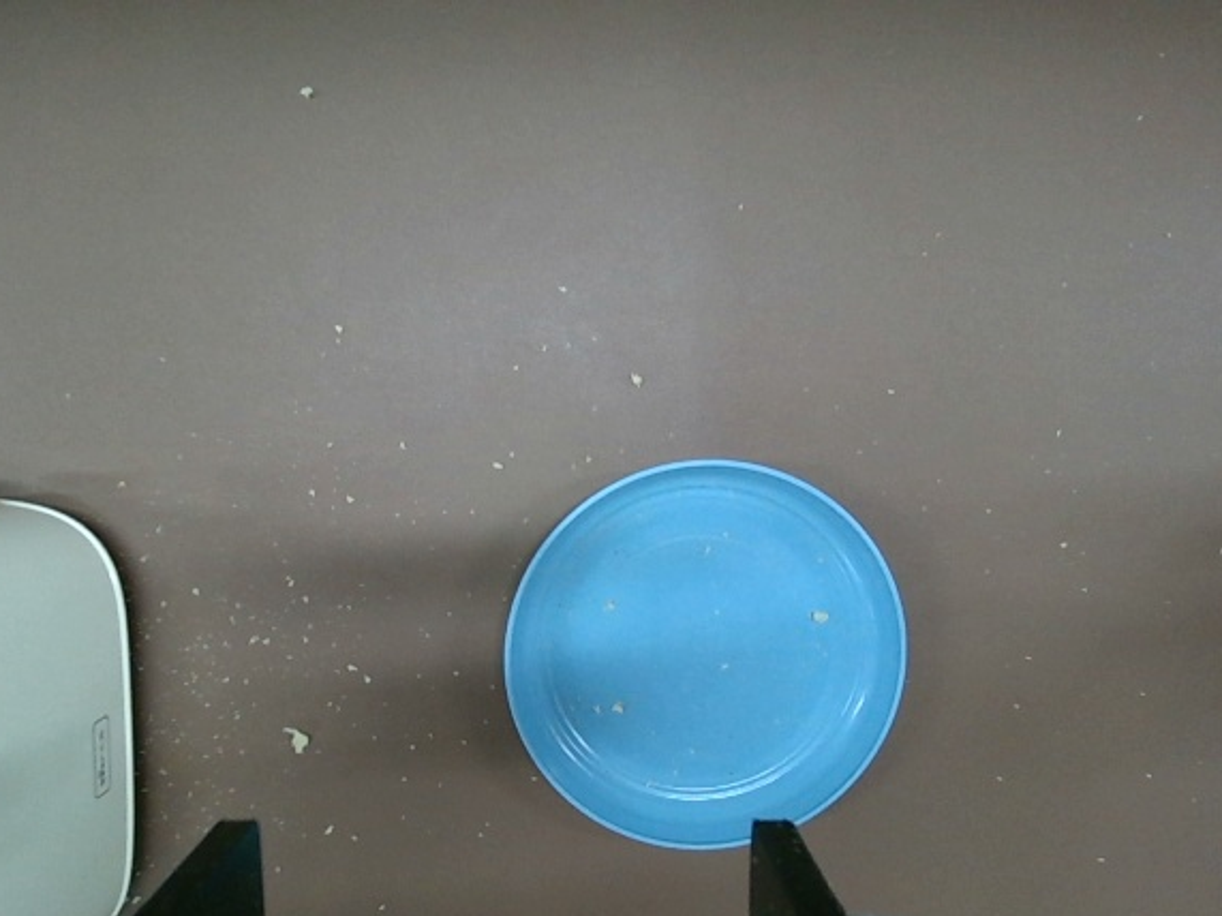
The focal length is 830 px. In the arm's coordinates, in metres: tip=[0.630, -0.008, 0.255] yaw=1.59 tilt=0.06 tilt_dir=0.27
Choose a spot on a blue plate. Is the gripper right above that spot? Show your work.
Blue plate: at (709, 626)
Where the gripper would land: (533, 579)
Gap right in the image: about 0.089 m
Gap up in the image: about -0.030 m
Image right, in the arm's axes = (cos(yaw), sin(yaw)) = (cos(1.59), sin(1.59)) = (-0.019, 1.000)
Image up, in the arm's axes = (-sin(yaw), cos(yaw)) = (-1.000, -0.019)
Move = gap right * image right + gap up * image up = 0.089 * (-0.019, 1.000) + (-0.030) * (-1.000, -0.019) = (0.028, 0.090) m
New position = tip + move = (0.630, -0.008) + (0.028, 0.090) = (0.658, 0.082) m
Length of the move = sqrt(0.028^2 + 0.090^2) = 0.094 m
Lined up (within 0.02 m)? 0.094 >= 0.02, so no
